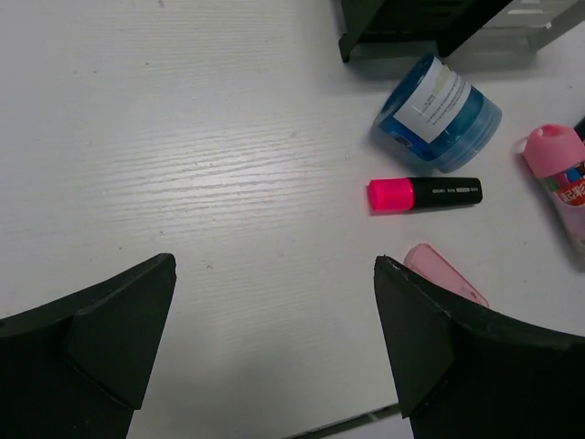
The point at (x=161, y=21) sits 27.9 centimeters from the camera.
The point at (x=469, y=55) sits 34.0 centimeters from the camera.
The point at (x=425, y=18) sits 28.7 centimeters from the camera.
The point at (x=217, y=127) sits 27.8 centimeters from the camera.
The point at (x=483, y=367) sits 6.5 centimeters from the camera.
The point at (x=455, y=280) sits 29.5 centimeters from the camera.
